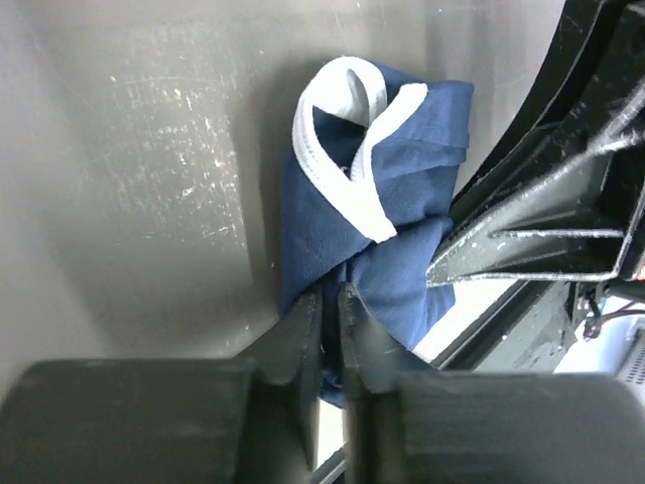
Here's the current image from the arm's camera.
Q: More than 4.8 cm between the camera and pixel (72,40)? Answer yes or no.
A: Yes
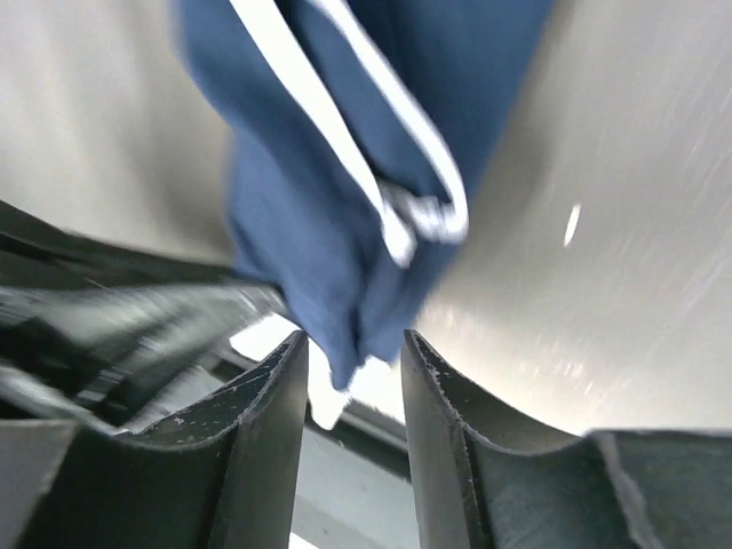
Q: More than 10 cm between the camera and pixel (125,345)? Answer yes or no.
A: Yes
